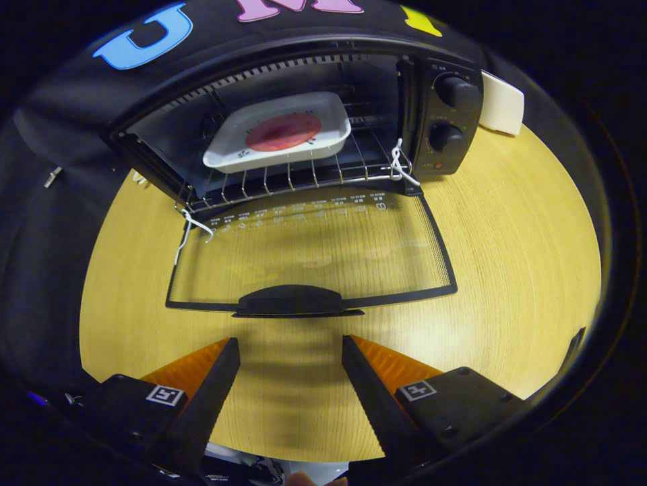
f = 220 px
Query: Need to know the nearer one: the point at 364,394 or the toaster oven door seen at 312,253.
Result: point at 364,394
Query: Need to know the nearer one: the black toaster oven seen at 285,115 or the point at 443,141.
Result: point at 443,141
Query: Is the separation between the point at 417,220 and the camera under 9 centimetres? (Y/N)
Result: N
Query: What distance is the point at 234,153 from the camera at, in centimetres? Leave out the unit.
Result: 18.5
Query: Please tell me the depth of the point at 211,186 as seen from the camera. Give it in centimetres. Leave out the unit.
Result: 24.7
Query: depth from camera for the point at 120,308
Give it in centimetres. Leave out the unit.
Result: 24.8
